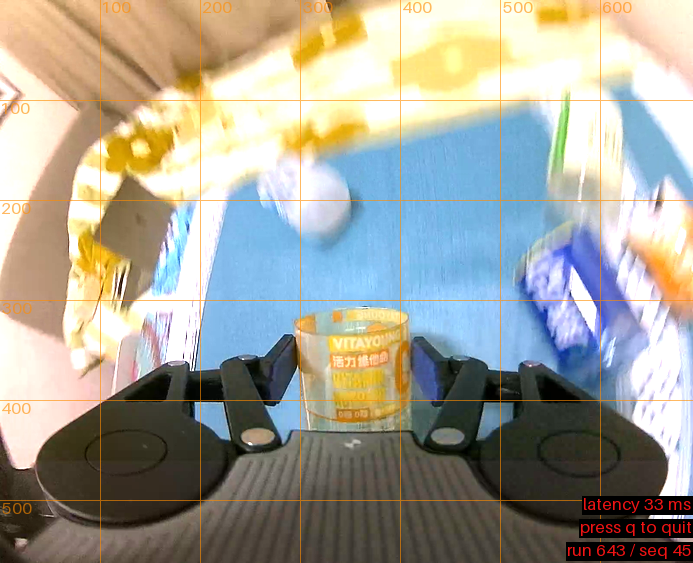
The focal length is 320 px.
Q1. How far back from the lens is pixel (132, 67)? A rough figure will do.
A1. I'd say 41 inches.

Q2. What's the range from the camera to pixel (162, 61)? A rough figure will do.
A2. Close to 42 inches.

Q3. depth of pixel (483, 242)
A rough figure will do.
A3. The camera is 9 inches from pixel (483, 242).

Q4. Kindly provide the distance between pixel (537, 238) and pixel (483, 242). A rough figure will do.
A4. 2 inches

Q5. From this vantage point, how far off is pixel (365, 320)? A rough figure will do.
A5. Roughly 6 inches.

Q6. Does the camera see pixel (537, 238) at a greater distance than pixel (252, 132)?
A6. no

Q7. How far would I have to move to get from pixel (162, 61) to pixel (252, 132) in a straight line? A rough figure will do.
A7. About 34 inches, straight-line.

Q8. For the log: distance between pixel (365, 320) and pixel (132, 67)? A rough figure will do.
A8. roughly 65 inches

